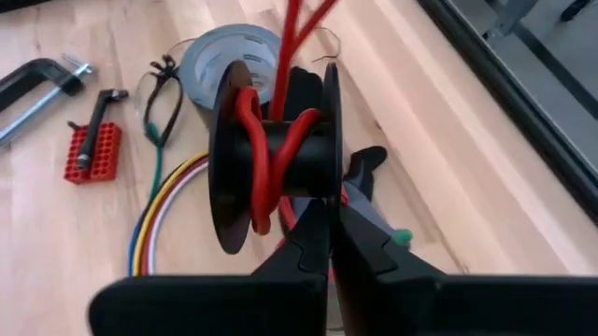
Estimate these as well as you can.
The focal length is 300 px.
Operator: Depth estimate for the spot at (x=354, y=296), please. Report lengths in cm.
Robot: About 7.4 centimetres.
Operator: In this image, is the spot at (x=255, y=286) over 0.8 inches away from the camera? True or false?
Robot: true
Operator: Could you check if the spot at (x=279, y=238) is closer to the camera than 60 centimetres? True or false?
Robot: true
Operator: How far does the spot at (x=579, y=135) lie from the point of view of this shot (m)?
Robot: The depth is 1.215 metres.
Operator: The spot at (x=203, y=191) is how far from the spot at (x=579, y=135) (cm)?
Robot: They're about 153.9 centimetres apart.
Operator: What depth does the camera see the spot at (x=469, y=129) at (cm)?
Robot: Its depth is about 33.8 centimetres.
